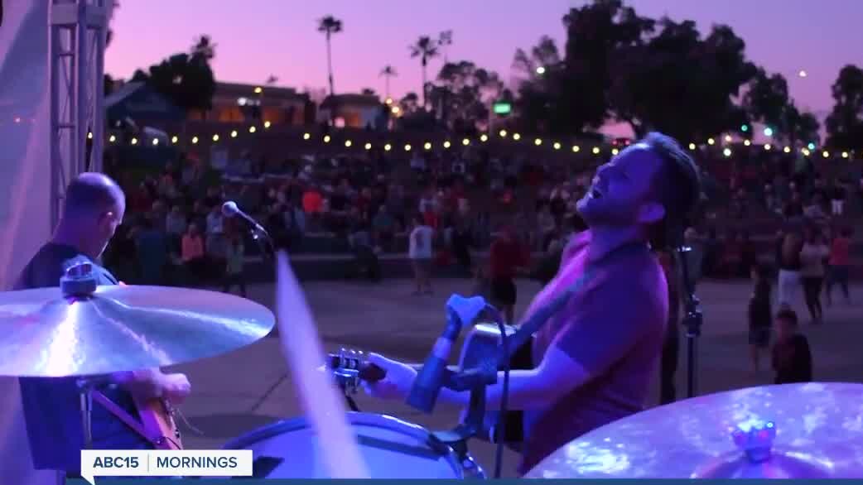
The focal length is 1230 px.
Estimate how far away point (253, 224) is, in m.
3.29
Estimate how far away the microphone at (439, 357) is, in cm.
262.7
